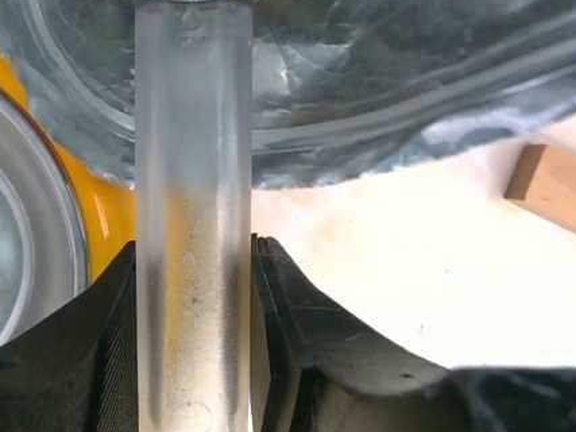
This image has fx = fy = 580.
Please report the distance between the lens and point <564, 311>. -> Around 25.9 centimetres.
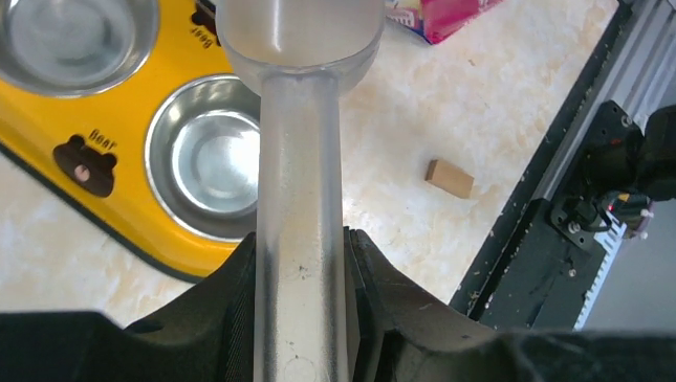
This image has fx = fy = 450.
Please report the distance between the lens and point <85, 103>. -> Around 32.4 centimetres.
